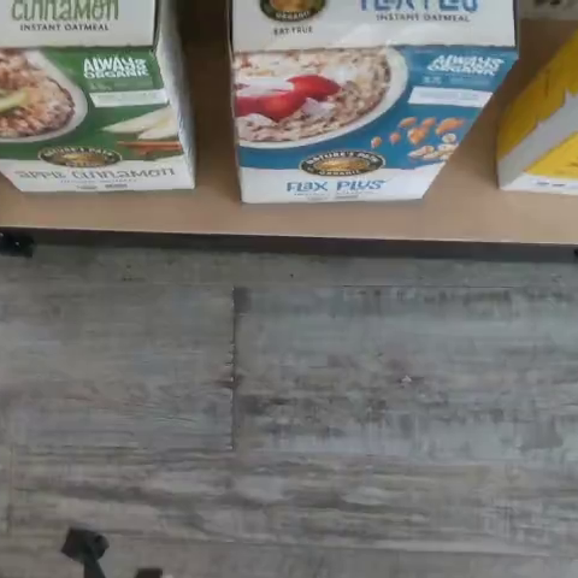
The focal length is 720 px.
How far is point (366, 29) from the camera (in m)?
0.316
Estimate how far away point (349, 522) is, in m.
0.570
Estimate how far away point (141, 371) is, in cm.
59.3
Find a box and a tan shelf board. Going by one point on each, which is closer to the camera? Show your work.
Box: pixel (359, 95), depth ≈ 35.9 cm
Tan shelf board: pixel (464, 207), depth ≈ 51.7 cm
Compare the depths: 35.9 < 51.7
Answer: box
